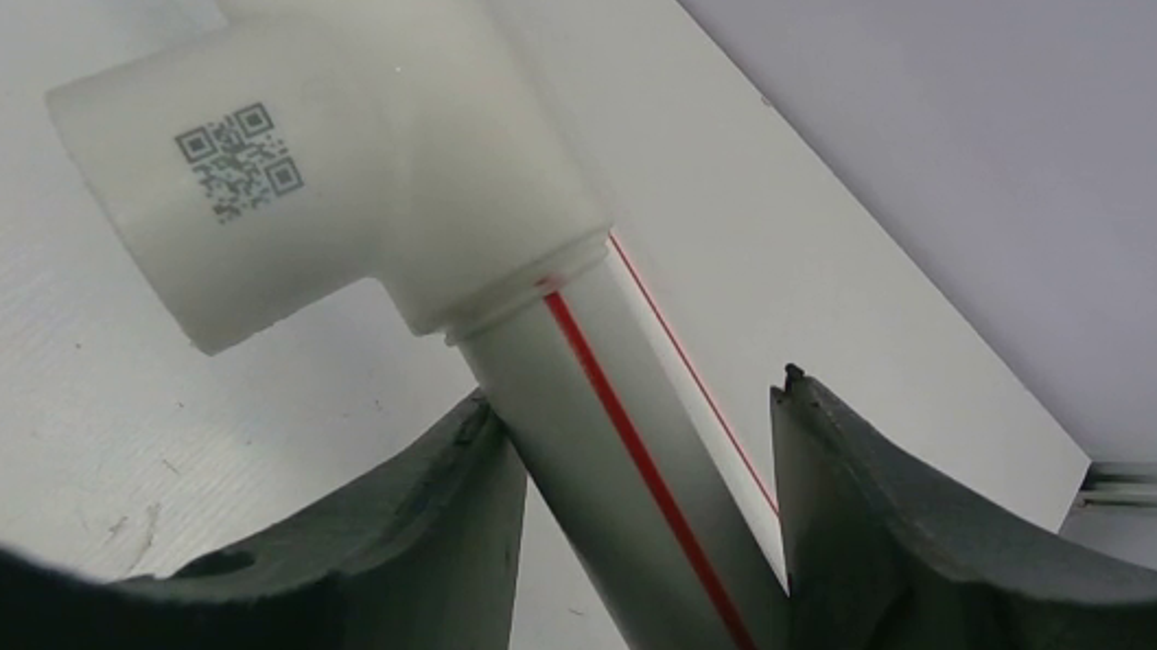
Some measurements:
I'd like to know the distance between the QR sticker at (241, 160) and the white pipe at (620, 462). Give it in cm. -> 6.1
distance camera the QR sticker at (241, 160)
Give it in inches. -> 3.9
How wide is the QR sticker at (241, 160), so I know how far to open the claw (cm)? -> 1.0
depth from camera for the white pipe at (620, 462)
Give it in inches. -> 4.7
